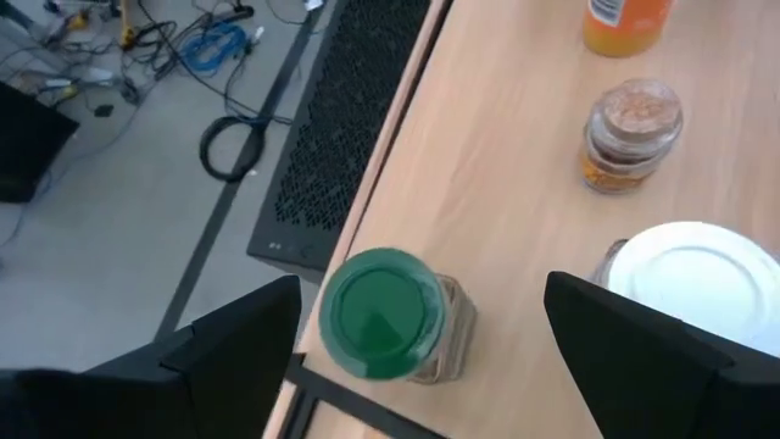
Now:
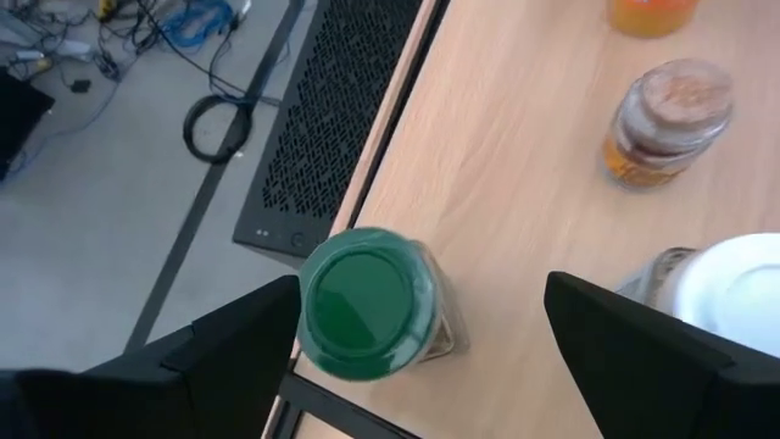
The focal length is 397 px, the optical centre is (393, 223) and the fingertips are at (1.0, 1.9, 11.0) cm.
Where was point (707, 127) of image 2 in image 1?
[661, 136]
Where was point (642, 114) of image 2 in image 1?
[605, 128]
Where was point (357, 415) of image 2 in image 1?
[367, 404]
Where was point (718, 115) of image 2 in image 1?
[667, 126]
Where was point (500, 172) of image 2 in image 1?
[488, 181]
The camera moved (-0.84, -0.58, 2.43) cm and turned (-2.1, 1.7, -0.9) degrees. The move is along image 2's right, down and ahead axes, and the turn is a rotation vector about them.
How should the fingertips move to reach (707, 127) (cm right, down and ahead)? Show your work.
In image 1: (661, 136)
Lens distortion: small
With the camera's turn undone = (661, 136) rotated by (2.1, -1.7, 0.9) degrees = (648, 127)
Disparity in x = 648 - 707 = -59 px
Pixels from centre = 648 - 393 = 255 px
Depth = (focal length * move right - pixels from centre * move ahead) / disparity = (397 * (-0.84) - 255 * 2.43) / (-59) = (-333.48 - 619.65) / (-59) = -953.13 / (-59) = 16.2 cm
Right of the camera: about 13.0 cm
Down from the camera: about -4.0 cm
From the fingertips = (right, down, depth) - fingertips = (13.0, -4.0, 16.2) - (1.0, 1.9, 11.0) = (12.0, -5.9, 5.2) cm
Between the fingers? no
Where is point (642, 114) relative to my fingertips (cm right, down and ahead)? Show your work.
In image 1: (605, 128)
Lens distortion: small
With the camera's turn undone = (605, 128) rotated by (2.1, -1.7, 0.9) degrees = (594, 117)
Disparity in x = 594 - 642 = -48 px
Pixels from centre = 594 - 393 = 201 px
Depth = (focal length * move right - pixels from centre * move ahead) / disparity = (397 * (-0.84) - 201 * 2.43) / (-48) = (-333.48 - 488.43) / (-48) = -821.91 / (-48) = 17.1 cm
Right of the camera: about 10.9 cm
Down from the camera: about -4.8 cm
From the fingertips = (right, down, depth) - fingertips = (10.9, -4.8, 17.1) - (1.0, 1.9, 11.0) = (9.9, -6.7, 6.1) cm
Between the fingers? no
